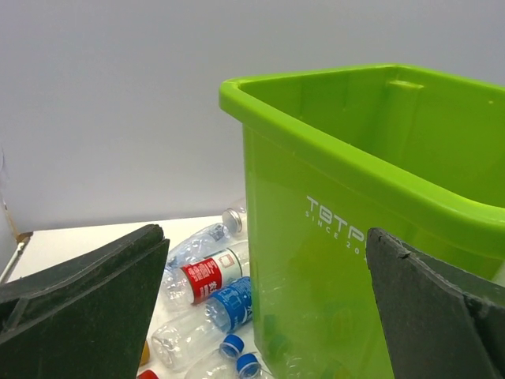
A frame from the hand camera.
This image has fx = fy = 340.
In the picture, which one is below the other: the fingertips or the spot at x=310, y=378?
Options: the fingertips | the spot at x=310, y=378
the spot at x=310, y=378

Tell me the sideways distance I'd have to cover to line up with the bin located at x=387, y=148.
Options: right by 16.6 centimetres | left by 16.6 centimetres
right by 16.6 centimetres

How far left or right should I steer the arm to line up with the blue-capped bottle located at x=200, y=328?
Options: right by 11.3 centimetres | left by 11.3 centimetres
left by 11.3 centimetres

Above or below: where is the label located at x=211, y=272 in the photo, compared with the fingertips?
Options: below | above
below

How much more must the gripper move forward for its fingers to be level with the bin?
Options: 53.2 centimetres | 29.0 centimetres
29.0 centimetres

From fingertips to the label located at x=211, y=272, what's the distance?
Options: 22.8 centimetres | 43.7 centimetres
43.7 centimetres

